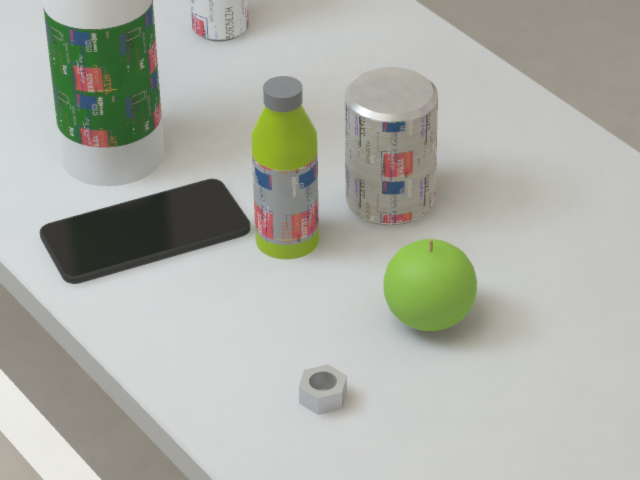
Can you estimate how far the bottle at x=285, y=173 is from the nut at x=323, y=381 in metres?
0.17
How far into the scene is the bottle at x=285, y=173, counting from the camera in metres?
1.56
What's the distance to the nut at x=323, y=381 from the camera position in metres?
1.49
